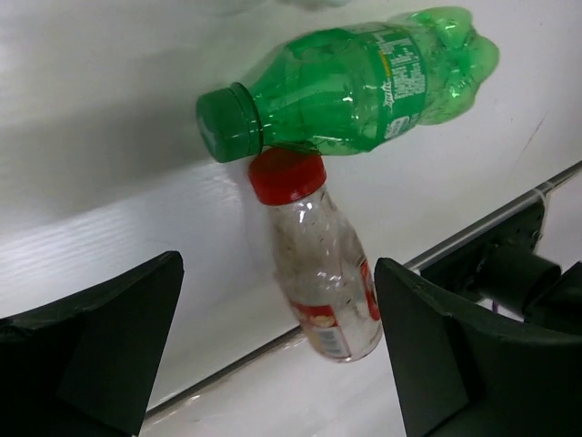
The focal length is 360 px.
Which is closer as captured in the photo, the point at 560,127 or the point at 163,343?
the point at 163,343

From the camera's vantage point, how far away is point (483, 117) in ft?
0.960

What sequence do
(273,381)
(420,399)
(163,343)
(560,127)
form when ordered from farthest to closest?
(560,127) → (273,381) → (163,343) → (420,399)

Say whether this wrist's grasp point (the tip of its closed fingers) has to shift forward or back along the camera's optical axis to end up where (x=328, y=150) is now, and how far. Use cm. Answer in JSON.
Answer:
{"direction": "forward", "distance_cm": 2.1}

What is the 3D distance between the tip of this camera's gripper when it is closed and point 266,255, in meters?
0.081

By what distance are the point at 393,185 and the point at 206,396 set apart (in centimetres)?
20.2

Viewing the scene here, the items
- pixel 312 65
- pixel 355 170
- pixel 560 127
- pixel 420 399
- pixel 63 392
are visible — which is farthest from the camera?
pixel 560 127

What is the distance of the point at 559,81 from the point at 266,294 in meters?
0.336

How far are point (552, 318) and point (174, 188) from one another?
0.312 meters

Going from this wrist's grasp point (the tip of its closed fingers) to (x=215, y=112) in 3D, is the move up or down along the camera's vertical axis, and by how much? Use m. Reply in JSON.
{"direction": "up", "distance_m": 0.061}

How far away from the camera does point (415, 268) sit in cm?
32.3

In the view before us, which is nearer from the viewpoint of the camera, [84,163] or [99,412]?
[99,412]

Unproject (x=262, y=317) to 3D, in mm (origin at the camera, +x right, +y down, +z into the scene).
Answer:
(-20, 66, 249)

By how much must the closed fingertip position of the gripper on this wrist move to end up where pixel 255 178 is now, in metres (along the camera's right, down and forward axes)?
(-0.012, -0.039, 0.035)

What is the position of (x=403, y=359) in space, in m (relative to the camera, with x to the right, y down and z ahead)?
(0.035, 0.043, 0.110)

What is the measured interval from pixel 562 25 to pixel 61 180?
0.390m

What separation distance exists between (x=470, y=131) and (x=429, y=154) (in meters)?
0.049

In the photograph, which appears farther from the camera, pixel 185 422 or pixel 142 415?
pixel 185 422

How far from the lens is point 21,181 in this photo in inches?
5.76

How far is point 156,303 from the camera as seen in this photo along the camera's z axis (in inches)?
4.90

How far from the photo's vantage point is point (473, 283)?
0.371m

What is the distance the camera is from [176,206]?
18.6 cm

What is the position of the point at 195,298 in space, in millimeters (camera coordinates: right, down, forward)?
(-58, 46, 214)

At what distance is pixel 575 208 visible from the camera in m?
0.461

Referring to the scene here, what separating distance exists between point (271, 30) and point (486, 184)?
259mm

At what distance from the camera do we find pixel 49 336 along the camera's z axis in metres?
0.071

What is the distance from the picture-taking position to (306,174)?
181mm
